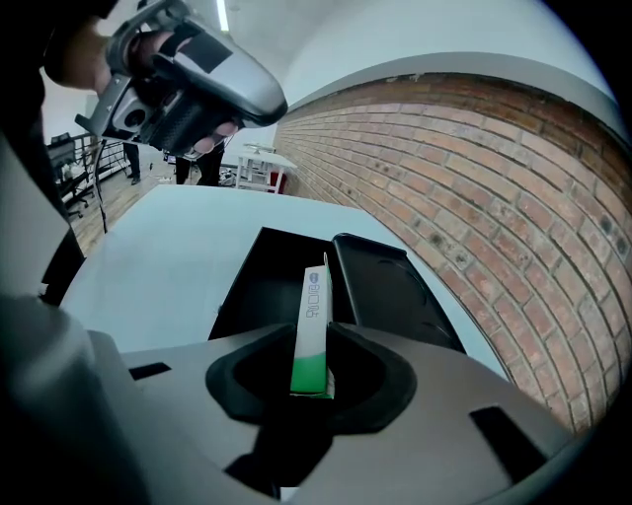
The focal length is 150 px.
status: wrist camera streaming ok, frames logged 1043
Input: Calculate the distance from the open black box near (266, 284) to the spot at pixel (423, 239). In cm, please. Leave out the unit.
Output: 49.1
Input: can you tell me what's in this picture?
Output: a gripper holds a slim white and green box over a white table with a black case on it, next to a brick wall, while a hand holds another grey device at the upper left.
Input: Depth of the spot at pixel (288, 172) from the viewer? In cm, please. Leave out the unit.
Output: 173.7
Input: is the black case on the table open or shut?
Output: the black case is open.
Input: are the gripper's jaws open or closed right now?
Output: the gripper is closed around something.
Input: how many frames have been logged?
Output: 1043 frames have been logged.
